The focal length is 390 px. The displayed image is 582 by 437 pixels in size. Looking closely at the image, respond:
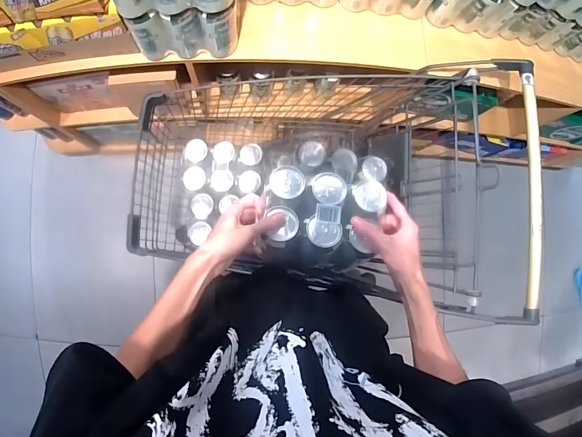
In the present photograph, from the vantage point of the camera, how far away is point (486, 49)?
76.2 cm

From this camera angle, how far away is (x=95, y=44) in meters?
0.617

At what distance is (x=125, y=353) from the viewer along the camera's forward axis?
404mm

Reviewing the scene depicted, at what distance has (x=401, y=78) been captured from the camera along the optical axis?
737mm

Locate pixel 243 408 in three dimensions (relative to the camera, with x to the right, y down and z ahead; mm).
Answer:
(-42, 156, 289)

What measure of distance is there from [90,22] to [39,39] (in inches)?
4.92

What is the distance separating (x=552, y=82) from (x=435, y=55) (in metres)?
0.351

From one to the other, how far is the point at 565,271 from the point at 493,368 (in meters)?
0.675

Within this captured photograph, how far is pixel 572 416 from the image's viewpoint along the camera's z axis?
1038 millimetres

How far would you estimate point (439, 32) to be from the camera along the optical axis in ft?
2.433

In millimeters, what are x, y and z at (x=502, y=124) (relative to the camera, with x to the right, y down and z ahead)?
(687, -316, 1100)

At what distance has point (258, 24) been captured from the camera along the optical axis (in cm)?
71.3

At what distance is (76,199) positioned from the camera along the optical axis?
1308 mm

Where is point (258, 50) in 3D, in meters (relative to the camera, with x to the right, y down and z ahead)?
(-0.073, -0.342, 0.733)

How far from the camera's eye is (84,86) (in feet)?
2.738
